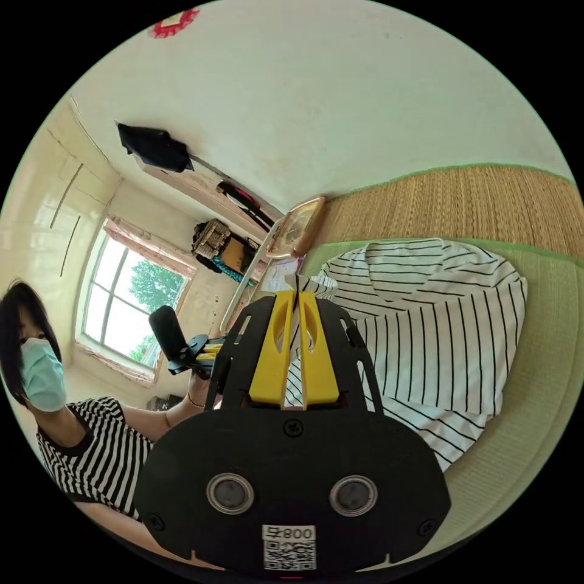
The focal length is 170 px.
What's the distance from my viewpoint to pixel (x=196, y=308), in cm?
It's roughly 326.0 centimetres from the lens.
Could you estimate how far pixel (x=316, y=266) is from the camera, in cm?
Maybe 72.2 centimetres.
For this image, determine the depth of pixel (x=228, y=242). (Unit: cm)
255.0 centimetres from the camera.
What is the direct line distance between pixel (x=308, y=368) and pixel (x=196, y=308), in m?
They're about 3.825 metres apart.
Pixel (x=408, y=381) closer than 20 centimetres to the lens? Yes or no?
no
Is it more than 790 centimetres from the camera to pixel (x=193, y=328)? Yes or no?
no
